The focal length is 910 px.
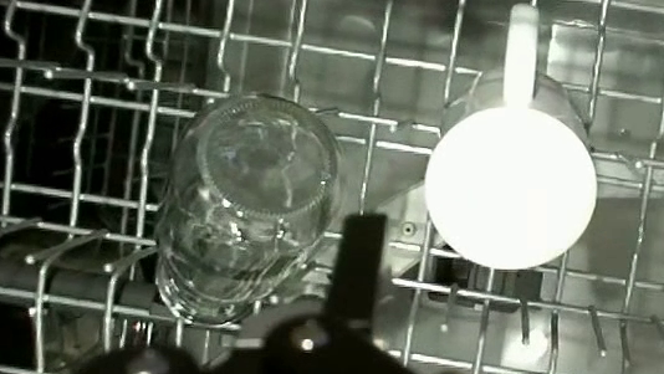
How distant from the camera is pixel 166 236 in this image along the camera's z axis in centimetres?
44.2

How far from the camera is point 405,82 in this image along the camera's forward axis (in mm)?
963

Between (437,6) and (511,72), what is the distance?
552 mm

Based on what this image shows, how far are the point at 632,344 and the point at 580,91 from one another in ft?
0.87

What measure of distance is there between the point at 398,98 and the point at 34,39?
0.46 metres

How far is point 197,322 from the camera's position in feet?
1.73

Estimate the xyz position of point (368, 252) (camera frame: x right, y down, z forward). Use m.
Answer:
(0.006, 0.010, 0.142)

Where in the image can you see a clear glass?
(250, 208)

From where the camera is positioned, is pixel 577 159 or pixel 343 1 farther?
pixel 343 1

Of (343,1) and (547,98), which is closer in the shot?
(547,98)

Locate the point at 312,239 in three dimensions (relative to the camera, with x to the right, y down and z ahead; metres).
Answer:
(-0.008, 0.024, 0.422)

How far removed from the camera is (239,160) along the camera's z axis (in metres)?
0.41

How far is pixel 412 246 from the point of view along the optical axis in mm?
580

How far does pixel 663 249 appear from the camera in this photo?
0.88 metres

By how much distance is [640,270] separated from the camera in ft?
2.90

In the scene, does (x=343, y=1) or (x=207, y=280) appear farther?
(x=343, y=1)

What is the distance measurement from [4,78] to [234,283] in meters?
0.24

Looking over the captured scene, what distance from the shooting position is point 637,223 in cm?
87.0
